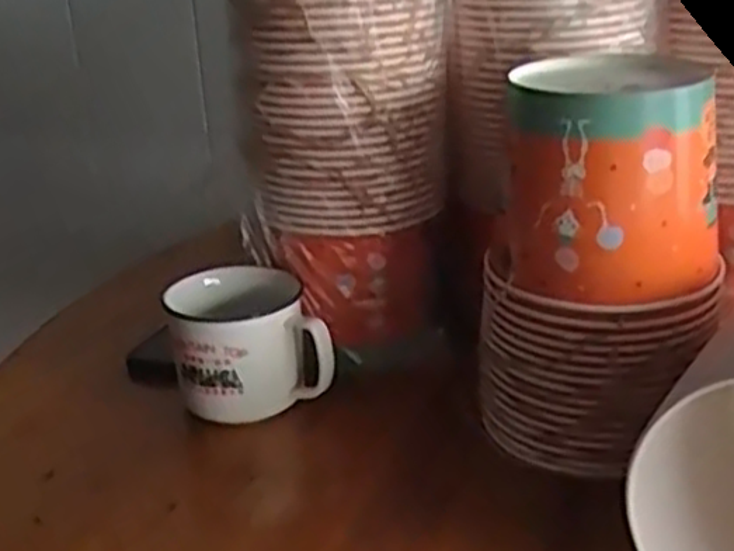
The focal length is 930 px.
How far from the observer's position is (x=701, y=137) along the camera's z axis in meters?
0.570

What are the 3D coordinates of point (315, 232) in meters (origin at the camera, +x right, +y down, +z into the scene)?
(-0.041, -0.034, 0.726)

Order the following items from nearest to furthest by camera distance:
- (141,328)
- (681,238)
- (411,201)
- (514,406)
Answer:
(681,238) < (514,406) < (411,201) < (141,328)

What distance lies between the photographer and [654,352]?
0.593 metres

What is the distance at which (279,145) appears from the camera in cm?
70.5

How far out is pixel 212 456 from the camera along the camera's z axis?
69.8 centimetres

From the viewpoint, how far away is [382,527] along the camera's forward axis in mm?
591

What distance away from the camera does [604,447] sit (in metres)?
0.607

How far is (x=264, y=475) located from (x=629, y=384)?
263 millimetres

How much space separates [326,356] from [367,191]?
0.127 m

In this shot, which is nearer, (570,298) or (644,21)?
(570,298)

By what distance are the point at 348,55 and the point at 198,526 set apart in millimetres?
337

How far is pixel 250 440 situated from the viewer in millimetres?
713

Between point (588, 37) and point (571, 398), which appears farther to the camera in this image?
point (588, 37)

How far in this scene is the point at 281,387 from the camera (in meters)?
0.716

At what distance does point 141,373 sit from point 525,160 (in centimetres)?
41.0

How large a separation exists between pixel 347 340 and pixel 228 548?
22.4 cm

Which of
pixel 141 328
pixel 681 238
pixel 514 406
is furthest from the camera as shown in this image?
pixel 141 328

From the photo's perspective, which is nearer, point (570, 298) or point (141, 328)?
point (570, 298)

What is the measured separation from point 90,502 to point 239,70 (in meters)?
0.350

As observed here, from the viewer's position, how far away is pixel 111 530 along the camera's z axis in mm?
598

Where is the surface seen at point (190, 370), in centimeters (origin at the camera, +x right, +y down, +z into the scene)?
(-13.3, 7.1, 69.4)

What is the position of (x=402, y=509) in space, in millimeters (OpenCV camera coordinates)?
(23, 152, 605)
